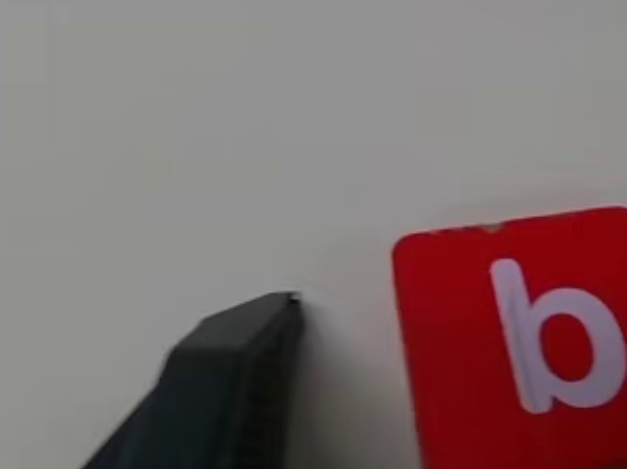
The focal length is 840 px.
From where the camera stands, is the surface at x=154, y=397 or the surface at x=483, y=306 closer? -> the surface at x=154, y=397
Guess how far the surface at x=309, y=221 is from the lens. [cm] -> about 12.2 centimetres
Let me know the depth of the surface at x=560, y=228. [cm] -> about 10.5 centimetres
What's the depth of the surface at x=285, y=289 in this frame, in cm? -> about 11.7 centimetres
depth from camera for the surface at x=353, y=385
[cm] -> about 10.9 centimetres
Straight-line distance, the surface at x=483, y=306 to the surface at x=309, y=221, in cm? -> about 3.2 centimetres
Tell me how far into the scene the surface at x=611, y=327 sits, measured from the camera. [cm] -> about 9.8 centimetres
How far is the surface at x=285, y=289 located from the surface at x=353, y=385, in cm? -> about 1.7 centimetres
